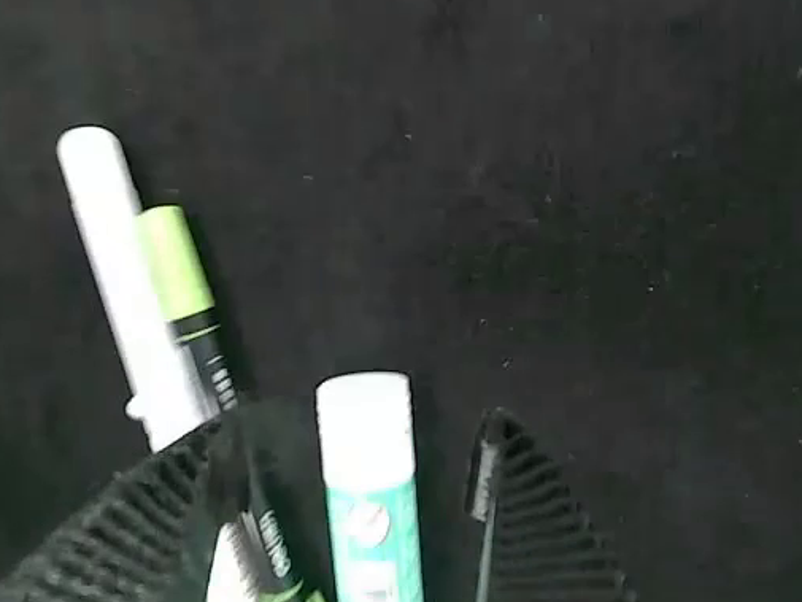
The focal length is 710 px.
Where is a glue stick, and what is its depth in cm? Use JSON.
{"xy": [367, 567], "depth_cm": 15.1}
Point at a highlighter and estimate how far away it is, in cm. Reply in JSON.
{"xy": [173, 272], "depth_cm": 16.2}
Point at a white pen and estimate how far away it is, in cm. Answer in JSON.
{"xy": [127, 305], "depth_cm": 16.2}
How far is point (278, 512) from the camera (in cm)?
17.7
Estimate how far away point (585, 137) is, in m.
0.159
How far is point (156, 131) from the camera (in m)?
0.166
